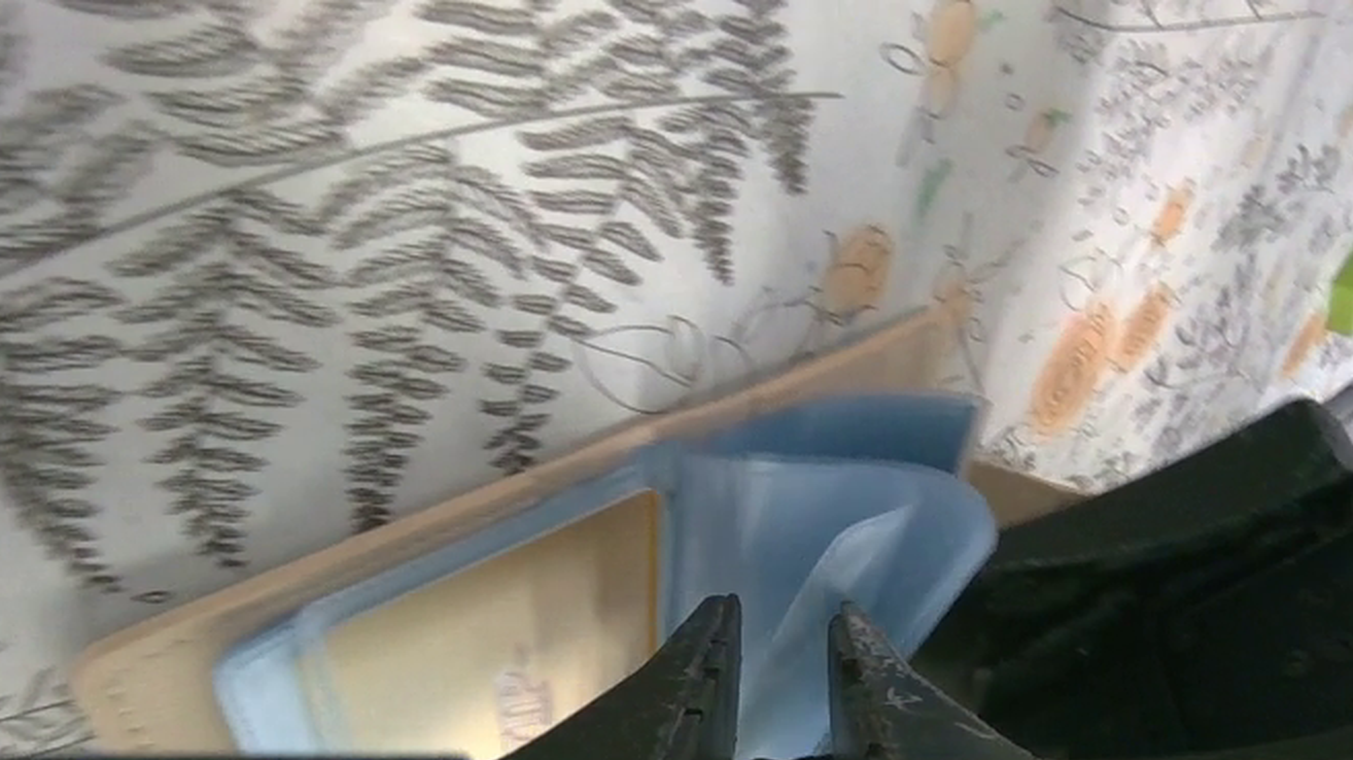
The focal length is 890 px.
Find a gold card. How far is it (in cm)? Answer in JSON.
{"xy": [470, 660], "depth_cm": 14.3}
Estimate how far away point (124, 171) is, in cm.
8.2
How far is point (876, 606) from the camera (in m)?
0.16
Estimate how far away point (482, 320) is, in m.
0.12
